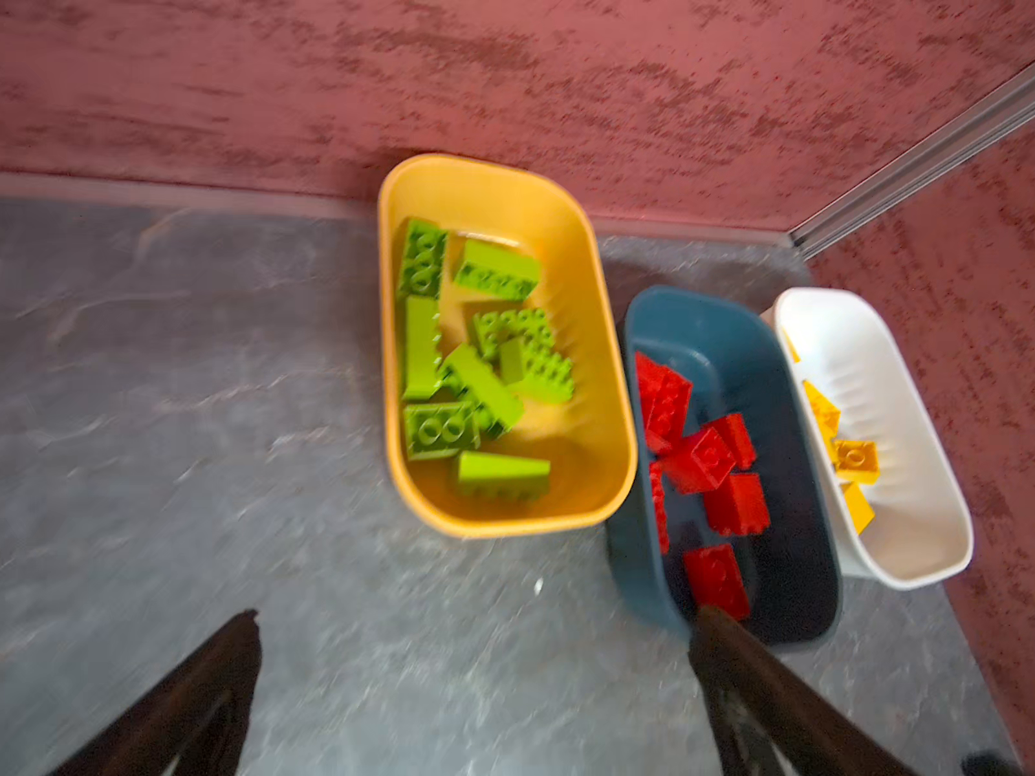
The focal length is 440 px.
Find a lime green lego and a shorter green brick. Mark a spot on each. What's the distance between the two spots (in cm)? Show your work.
Lime green lego: at (496, 270), depth ~ 33.8 cm
Shorter green brick: at (440, 427), depth ~ 29.3 cm
Gap across the image ~ 11.6 cm
Depth gap = 33.8 - 29.3 = 4.5 cm
Straight-line distance = sqrt(gap across the image**2 + depth gap**2) = sqrt(11.6**2 + 4.5**2) = 12.4 cm
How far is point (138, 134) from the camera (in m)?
0.287
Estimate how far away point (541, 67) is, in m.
0.296
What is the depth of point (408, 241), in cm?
33.1
